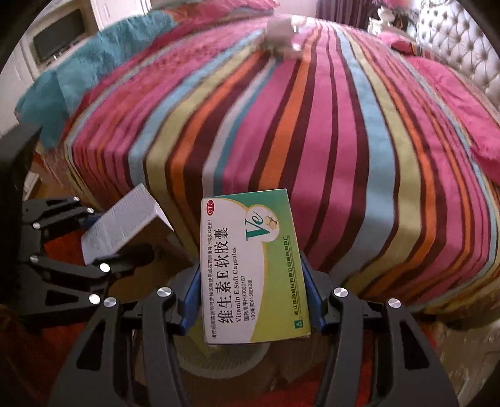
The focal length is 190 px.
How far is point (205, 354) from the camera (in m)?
0.339
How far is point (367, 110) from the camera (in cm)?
19.7
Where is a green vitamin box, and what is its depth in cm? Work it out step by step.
Pixel: (253, 266)
Edge pixels: (200, 273), (301, 262)
Size in pixels = sqrt((301 - 200)^2 + (273 - 262)^2) = 102 px
Real size: about 5.0 cm
Distance from the camera = focal length * real size / size in pixels = 190 * 5.0 / 102 = 9.3 cm
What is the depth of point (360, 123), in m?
0.182
